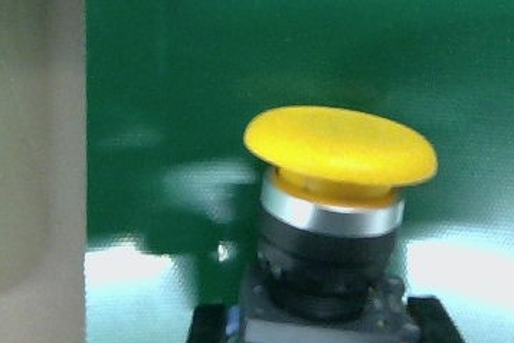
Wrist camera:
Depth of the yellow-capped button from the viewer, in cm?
13.3 centimetres
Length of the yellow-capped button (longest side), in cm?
4.0 centimetres
